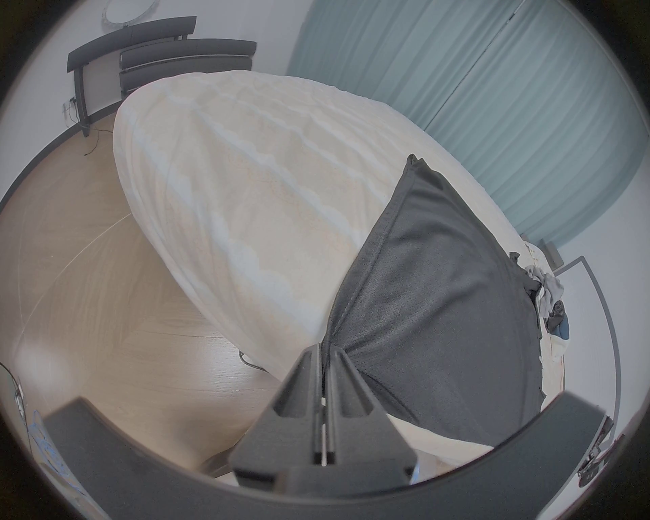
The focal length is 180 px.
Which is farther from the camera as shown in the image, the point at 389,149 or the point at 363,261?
the point at 389,149

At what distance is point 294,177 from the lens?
0.146 meters

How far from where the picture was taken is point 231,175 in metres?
0.122

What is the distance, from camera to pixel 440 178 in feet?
0.894

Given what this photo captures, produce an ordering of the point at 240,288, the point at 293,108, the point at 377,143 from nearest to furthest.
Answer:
1. the point at 240,288
2. the point at 293,108
3. the point at 377,143

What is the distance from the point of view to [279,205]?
0.126m

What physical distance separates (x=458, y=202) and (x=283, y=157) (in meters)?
0.317

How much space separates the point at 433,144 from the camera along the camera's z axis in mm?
690

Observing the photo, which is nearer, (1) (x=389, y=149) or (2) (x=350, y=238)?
(2) (x=350, y=238)

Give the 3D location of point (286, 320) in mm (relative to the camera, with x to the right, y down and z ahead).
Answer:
(-22, 36, 100)

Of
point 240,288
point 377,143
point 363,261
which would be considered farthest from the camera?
point 377,143

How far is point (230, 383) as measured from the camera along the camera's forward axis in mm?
358

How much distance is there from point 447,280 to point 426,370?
3.76 inches

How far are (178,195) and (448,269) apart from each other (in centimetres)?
26.5

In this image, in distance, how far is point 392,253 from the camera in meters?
0.144

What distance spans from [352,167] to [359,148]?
6.8 centimetres

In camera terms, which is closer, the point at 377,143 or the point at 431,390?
the point at 431,390

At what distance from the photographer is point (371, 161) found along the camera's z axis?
0.734ft

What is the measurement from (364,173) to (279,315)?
18.4cm

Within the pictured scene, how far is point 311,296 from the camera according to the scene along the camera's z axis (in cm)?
10.5

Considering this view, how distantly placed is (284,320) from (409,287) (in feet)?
0.335

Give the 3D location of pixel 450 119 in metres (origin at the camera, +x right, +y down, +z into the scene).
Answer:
(0.979, -1.096, 0.948)

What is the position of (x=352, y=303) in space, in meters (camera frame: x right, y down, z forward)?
(0.018, 0.028, 0.109)
